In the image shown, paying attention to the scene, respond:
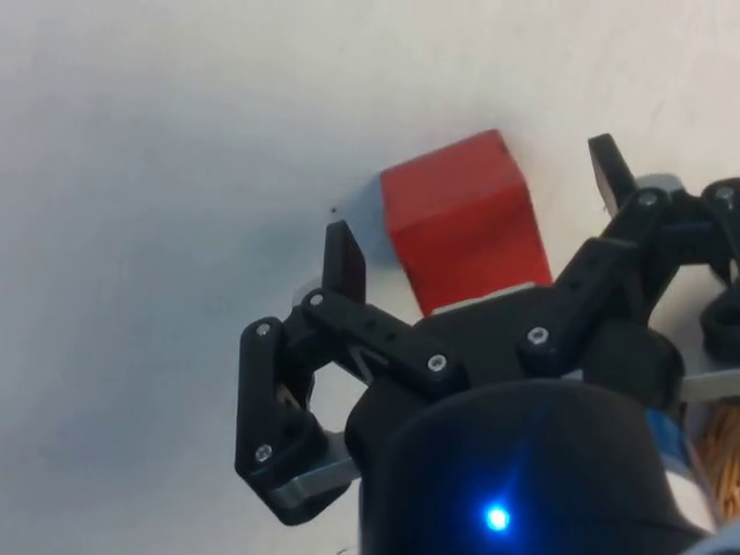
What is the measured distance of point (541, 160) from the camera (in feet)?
0.942

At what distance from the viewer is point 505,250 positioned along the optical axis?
0.821ft

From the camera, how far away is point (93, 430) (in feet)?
1.166

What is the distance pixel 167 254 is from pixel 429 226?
0.123 m

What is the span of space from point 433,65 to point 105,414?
22.9cm

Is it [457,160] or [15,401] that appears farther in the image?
[15,401]

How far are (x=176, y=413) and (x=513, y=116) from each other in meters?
0.214

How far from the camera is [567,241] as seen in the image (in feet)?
1.010

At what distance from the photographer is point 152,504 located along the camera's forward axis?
15.22 inches

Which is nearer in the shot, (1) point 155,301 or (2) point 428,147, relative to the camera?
(2) point 428,147

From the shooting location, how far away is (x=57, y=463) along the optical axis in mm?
366

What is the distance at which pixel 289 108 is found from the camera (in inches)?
10.65

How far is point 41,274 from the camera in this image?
12.02 inches

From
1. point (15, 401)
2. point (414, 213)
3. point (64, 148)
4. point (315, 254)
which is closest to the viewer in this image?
point (414, 213)

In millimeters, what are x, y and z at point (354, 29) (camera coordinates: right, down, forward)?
(-7, -94, 256)

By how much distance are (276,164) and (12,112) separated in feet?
0.328

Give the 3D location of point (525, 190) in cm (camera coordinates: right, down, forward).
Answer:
(5.2, -3.4, 23.9)

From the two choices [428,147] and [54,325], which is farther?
[54,325]

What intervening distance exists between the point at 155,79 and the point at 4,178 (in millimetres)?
76

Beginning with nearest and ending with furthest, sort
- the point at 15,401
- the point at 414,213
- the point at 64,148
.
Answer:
the point at 414,213
the point at 64,148
the point at 15,401

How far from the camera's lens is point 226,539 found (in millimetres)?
405

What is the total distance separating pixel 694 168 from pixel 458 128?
0.101 m

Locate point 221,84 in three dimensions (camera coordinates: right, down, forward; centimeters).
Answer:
(-5.7, -7.7, 26.5)
